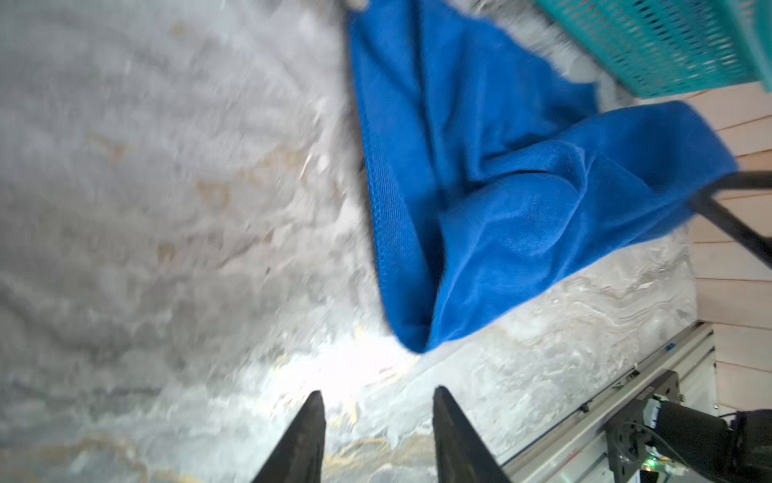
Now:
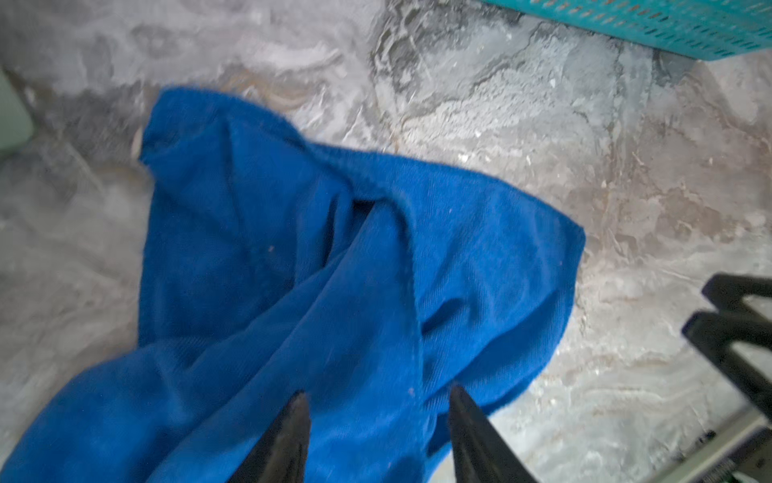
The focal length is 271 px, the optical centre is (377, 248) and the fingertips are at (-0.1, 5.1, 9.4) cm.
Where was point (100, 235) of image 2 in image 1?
[291, 44]
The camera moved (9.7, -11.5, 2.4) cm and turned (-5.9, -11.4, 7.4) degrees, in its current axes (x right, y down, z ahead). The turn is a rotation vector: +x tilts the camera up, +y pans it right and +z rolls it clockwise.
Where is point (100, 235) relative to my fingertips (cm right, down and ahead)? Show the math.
In image 1: (291, 44)
Lens distortion: small
Corrected for the turn = (291, 44) rotated by (5.9, 11.4, -7.4) degrees = (315, 20)
Parallax in x = 315 - 100 = 215 px
Pixels from centre = 315 - 377 = -62 px
Depth = (focal length * move right - pixels from centre * move ahead) / parallax = (271 * 9.7 - (-62) * 2.4) / 215 = (2628.7 - (-148.8)) / 215 = 2777.5 / 215 = 12.9 cm
Right of the camera = (x - centre x) * depth / focal length = (100 - 377) * 12.9 / 271 = -13.2 cm
Down from the camera = (y - centre y) * depth / focal length = (235 - 248) * 12.9 / 271 = -0.6 cm
From the fingertips = (right, down, depth) - fingertips = (-13.2, -0.6, 12.9) - (-0.1, 5.1, 9.4) = (-13.1, -5.7, 3.5) cm
Between the fingers? no
